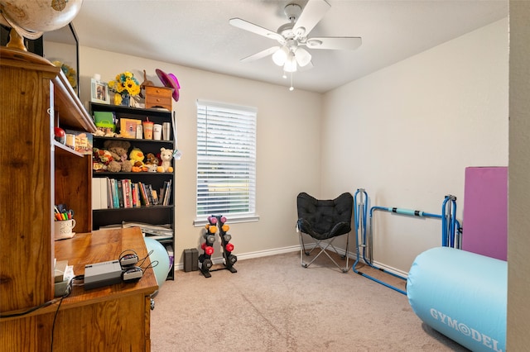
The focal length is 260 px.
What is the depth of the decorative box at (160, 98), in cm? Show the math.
Endpoints: (144, 98), (172, 98)
True size ~ 29.9 cm
Apparent size = 172 - 144 = 28 px
Distance from the camera = focal length * true size / apparent size = 260 * 29.9 / 28 = 277.6 cm
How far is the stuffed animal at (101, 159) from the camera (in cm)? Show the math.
Endpoints: (103, 149), (103, 170)
True size ~ 21.4 cm
Apparent size = 170 - 149 = 21 px
Distance from the camera = focal length * true size / apparent size = 260 * 21.4 / 21 = 265.0 cm
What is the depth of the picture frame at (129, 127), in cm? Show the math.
Endpoints: (119, 128), (142, 128)
True size ~ 23.3 cm
Apparent size = 142 - 119 = 23 px
Distance from the camera = focal length * true size / apparent size = 260 * 23.3 / 23 = 263.4 cm
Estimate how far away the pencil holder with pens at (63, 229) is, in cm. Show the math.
Endpoints: (65, 220), (65, 239)
True size ~ 11.6 cm
Apparent size = 239 - 220 = 19 px
Distance from the camera = focal length * true size / apparent size = 260 * 11.6 / 19 = 158.7 cm
